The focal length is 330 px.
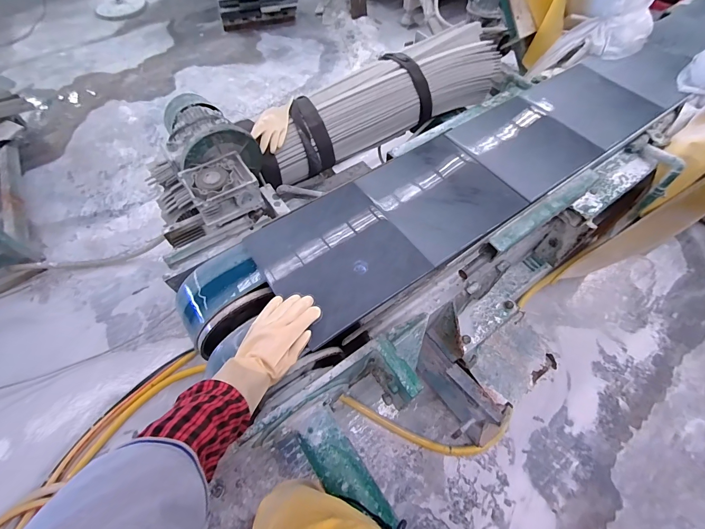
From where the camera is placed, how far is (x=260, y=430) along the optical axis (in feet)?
1.900

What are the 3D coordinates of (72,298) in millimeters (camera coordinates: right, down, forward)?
(-1181, 141, 1372)

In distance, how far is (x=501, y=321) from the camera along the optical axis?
1.012 m

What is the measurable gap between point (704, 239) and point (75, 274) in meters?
3.039

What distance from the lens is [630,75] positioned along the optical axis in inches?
41.56

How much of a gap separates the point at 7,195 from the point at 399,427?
1889 millimetres

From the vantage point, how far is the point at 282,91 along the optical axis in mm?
2120

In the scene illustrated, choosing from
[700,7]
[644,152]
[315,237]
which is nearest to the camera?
[315,237]

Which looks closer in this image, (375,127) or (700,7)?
(375,127)

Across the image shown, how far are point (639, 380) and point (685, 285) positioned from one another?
0.608 metres

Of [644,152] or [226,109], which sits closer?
[644,152]

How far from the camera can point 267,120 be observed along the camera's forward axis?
3.323ft

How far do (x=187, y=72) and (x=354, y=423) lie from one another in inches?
90.64

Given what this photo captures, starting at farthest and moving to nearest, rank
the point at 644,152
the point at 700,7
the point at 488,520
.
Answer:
the point at 700,7
the point at 488,520
the point at 644,152

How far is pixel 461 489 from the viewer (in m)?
1.125

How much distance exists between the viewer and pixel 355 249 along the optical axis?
0.729 metres

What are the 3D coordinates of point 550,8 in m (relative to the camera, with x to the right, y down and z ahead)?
(0.668, -0.862, 1.100)

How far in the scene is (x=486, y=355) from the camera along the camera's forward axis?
98.0cm

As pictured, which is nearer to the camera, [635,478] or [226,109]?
[635,478]

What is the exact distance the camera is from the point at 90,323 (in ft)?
4.338

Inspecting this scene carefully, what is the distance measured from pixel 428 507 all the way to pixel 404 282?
0.896 metres

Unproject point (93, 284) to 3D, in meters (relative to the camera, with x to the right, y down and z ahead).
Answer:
(-1.117, 0.085, 1.407)

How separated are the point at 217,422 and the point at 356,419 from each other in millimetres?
974
